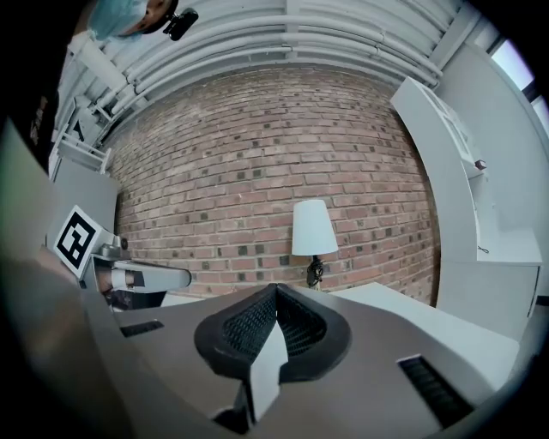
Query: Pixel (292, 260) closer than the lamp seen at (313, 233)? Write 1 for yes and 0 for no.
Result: 0
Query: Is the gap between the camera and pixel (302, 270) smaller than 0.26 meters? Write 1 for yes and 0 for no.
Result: 0
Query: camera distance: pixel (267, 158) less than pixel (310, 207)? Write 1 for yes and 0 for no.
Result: 0
